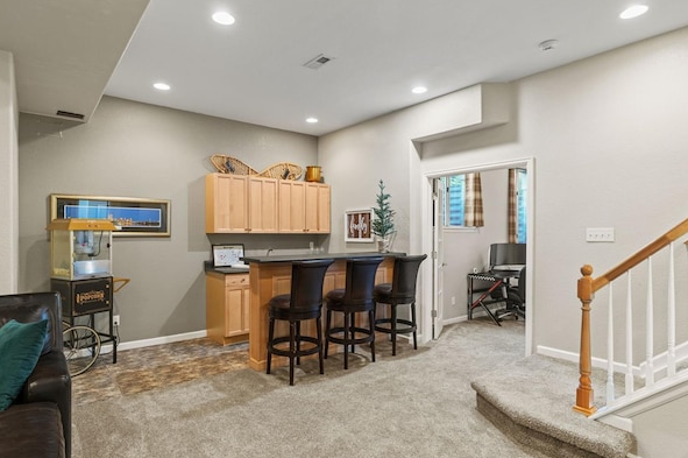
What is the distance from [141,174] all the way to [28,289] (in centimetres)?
168

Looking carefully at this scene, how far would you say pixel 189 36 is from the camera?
3.08 metres

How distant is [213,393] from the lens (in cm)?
326

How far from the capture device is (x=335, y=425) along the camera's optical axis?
2.74 metres

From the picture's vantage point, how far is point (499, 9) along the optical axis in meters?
2.77

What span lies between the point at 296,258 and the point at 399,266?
1.12m

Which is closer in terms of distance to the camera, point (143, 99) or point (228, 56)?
point (228, 56)

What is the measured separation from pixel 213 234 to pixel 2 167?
2776 mm

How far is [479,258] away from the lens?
6.43 metres

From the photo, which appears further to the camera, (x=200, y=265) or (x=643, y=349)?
(x=200, y=265)

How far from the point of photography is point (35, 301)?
2.47 metres

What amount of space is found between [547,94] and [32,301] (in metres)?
4.53

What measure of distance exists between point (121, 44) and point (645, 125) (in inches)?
156

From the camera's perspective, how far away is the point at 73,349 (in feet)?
12.8

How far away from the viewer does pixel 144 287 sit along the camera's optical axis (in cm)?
467

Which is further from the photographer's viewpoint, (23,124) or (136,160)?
(136,160)

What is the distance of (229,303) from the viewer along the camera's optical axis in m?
4.66

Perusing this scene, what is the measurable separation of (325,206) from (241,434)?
154 inches

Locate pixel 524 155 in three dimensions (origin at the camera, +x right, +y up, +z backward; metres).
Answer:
(1.82, 0.74, -3.97)

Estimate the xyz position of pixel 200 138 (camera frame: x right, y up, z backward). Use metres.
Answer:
(-1.90, 1.20, -5.15)

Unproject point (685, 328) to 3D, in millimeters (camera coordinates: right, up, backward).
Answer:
(2554, -742, -2971)

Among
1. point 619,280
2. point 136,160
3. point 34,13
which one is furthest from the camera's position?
point 136,160

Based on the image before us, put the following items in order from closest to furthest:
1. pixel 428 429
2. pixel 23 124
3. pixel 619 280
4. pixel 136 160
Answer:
pixel 428 429 → pixel 619 280 → pixel 23 124 → pixel 136 160
